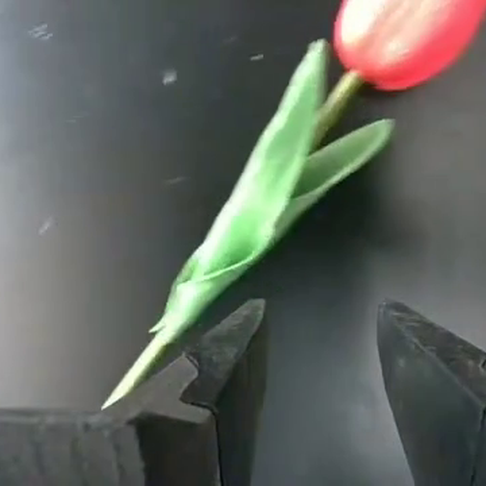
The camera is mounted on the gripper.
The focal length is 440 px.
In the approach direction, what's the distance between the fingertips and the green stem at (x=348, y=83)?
0.044 m.
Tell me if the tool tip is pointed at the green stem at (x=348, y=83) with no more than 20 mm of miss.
No.
